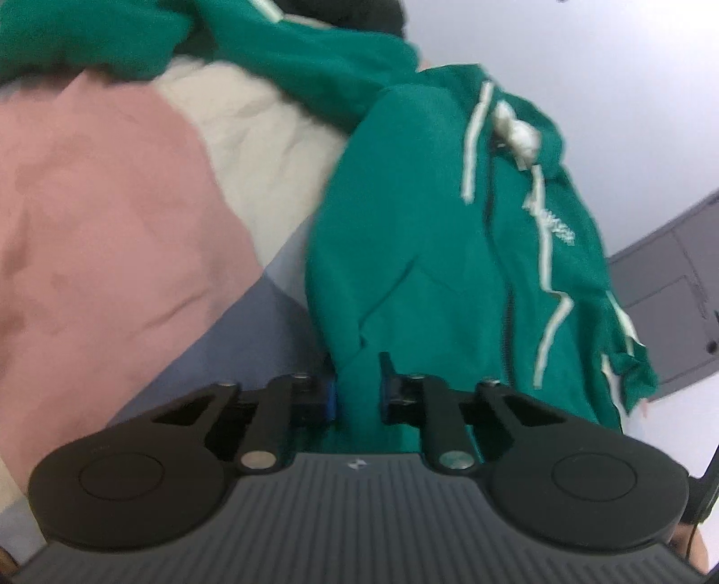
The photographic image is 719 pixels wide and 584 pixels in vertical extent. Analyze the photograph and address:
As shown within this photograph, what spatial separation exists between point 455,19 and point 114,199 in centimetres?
152.4

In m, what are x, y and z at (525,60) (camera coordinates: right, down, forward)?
(0.692, -0.988, 1.062)

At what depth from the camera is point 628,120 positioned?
1011mm

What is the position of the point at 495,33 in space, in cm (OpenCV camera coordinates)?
(55.8, -108.7, 102.6)

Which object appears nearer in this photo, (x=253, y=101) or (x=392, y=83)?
(x=253, y=101)

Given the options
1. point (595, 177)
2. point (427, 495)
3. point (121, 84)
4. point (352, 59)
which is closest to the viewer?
point (427, 495)

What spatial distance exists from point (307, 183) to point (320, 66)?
0.106 m

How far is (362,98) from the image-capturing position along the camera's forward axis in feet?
0.831

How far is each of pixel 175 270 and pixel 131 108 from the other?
0.390ft

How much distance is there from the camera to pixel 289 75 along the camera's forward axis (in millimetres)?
227

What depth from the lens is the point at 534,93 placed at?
115.4 centimetres

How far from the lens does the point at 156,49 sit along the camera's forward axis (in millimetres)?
153

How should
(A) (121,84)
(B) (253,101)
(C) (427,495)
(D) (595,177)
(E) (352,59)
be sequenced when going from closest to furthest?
(C) (427,495)
(A) (121,84)
(B) (253,101)
(E) (352,59)
(D) (595,177)

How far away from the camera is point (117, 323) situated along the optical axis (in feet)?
0.381

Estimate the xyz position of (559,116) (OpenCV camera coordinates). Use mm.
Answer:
(884, -786, 1173)

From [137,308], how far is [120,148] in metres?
0.098

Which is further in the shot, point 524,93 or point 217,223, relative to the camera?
point 524,93

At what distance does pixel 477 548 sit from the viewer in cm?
3.8

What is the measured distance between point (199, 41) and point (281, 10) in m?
0.194

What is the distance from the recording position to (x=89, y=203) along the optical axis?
4.84 inches

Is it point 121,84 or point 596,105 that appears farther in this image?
point 596,105

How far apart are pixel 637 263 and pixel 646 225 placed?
0.787ft

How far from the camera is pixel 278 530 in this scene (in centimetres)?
4.3
